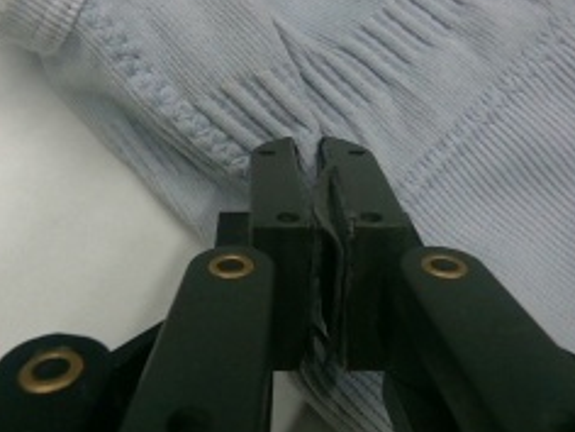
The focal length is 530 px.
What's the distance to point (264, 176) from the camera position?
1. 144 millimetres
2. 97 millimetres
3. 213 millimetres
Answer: 2
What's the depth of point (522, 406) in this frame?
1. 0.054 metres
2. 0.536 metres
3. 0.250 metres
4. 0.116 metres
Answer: 1
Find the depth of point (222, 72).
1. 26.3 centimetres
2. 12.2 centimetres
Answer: 2
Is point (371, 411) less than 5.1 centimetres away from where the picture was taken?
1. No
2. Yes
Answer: 1
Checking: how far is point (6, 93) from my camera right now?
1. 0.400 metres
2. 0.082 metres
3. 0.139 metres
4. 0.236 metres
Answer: 3
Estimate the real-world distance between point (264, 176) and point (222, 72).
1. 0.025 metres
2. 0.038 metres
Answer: 2
